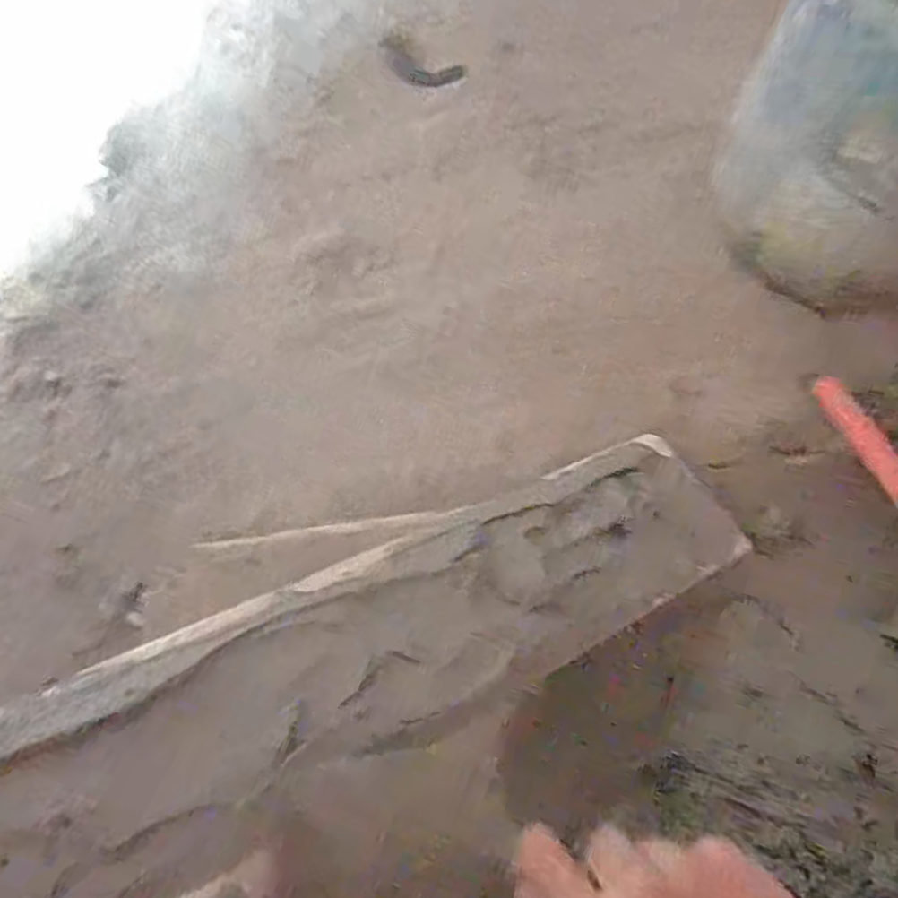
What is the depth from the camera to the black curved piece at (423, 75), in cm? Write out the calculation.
Opposite edges: (380, 44), (466, 76)
Real size across the line of sight ≈ 9.7 cm
Apparent size = √((466 - 380)² + (76 - 44)²) = 92 px
Focal length ≈ 690 px
Depth = focal length × real size / apparent size = 690 × 9.7 / 92 = 72.7 cm
